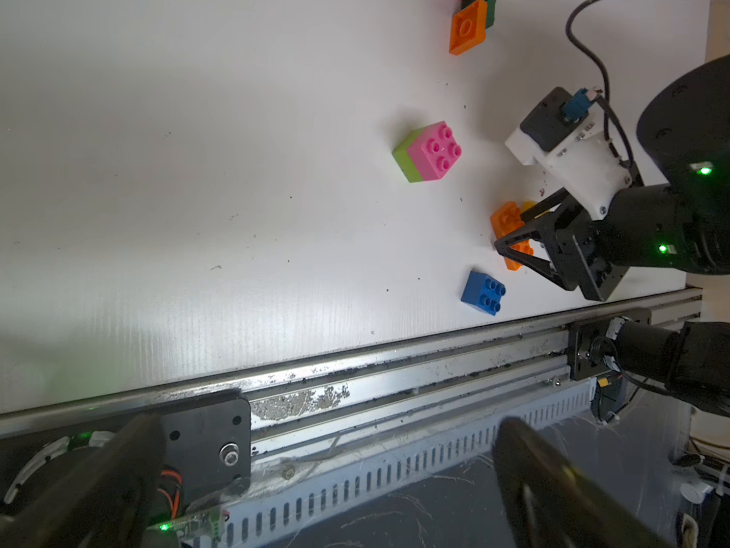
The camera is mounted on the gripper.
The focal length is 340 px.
**Zoomed in at the bottom of this image and scrolling up, which of the small orange brick at pixel x=468, y=34 or the blue brick at pixel x=484, y=289 comes into view first?
(A) the blue brick
(B) the small orange brick**
A

**Want the blue brick at pixel x=484, y=289 closer to the image centre? Push it from which side, right or left?
(A) right
(B) left**
A

